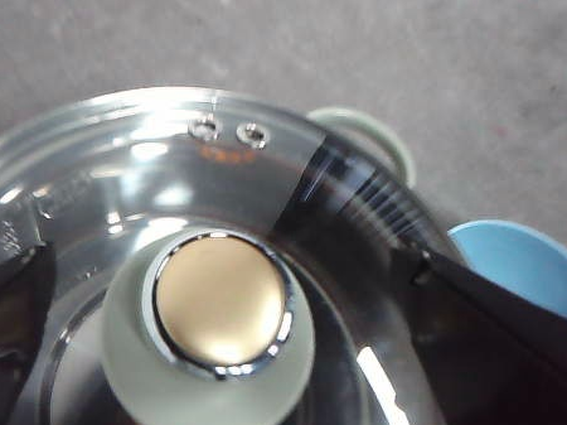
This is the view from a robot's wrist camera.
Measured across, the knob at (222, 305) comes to 4.0 centimetres.
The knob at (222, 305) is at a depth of 17.4 centimetres.
